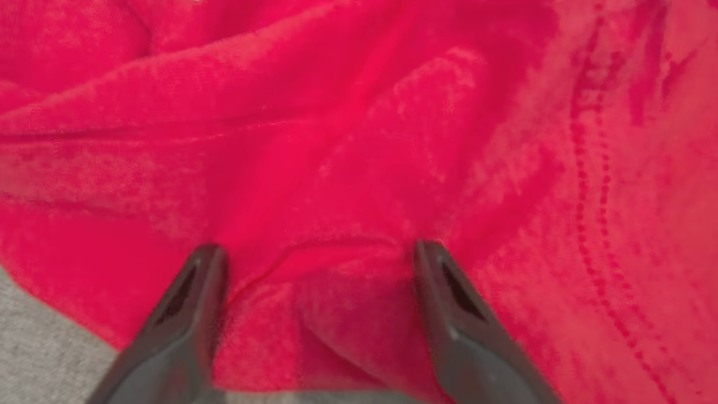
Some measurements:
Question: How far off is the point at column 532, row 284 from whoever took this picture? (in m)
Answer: ~0.105 m

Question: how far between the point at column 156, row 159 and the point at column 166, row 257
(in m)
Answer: ~0.024 m

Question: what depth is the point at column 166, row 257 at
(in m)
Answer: ~0.111 m

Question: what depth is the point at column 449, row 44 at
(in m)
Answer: ~0.120 m

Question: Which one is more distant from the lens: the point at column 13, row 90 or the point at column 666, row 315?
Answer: The point at column 13, row 90

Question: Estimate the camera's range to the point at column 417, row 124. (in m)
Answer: ~0.113 m

